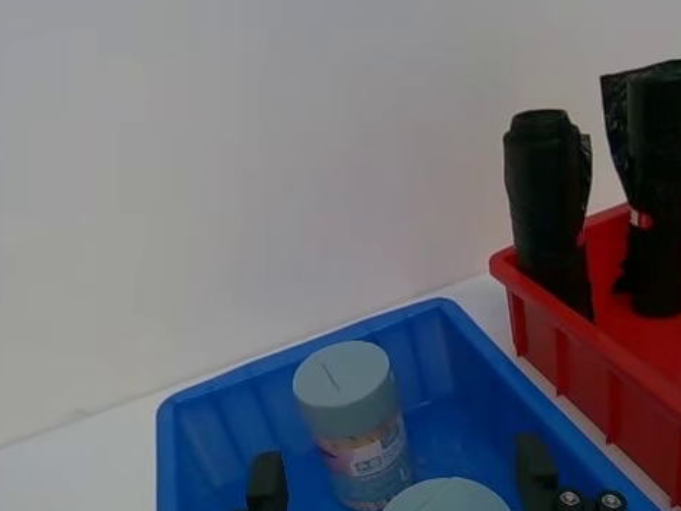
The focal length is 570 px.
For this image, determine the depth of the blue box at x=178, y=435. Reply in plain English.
From the lens, the blue box at x=178, y=435 is about 11.4 inches away.
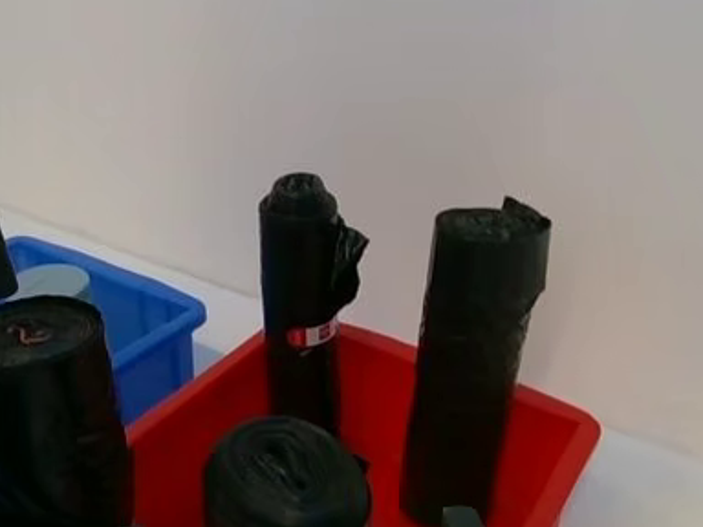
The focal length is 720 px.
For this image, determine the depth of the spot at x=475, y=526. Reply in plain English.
From the lens, the spot at x=475, y=526 is about 6.1 inches away.
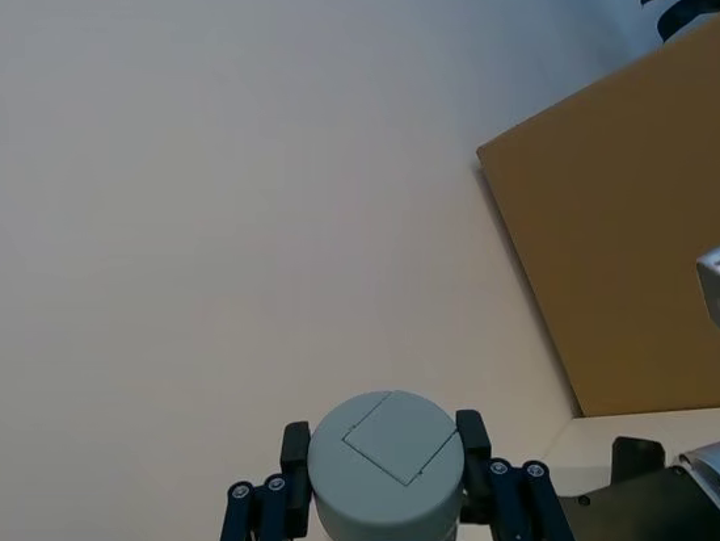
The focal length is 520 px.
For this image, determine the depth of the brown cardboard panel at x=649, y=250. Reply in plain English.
From the lens, the brown cardboard panel at x=649, y=250 is about 30.0 inches away.
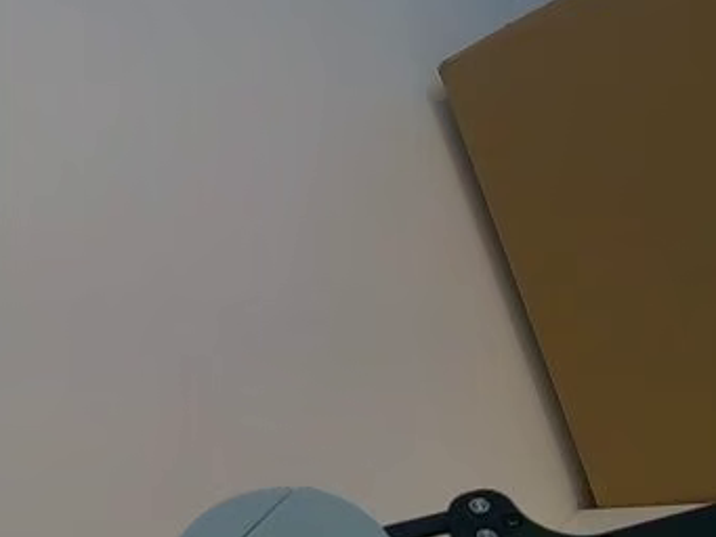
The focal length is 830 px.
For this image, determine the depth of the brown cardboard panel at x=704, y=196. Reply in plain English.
From the lens, the brown cardboard panel at x=704, y=196 is about 31.4 inches away.
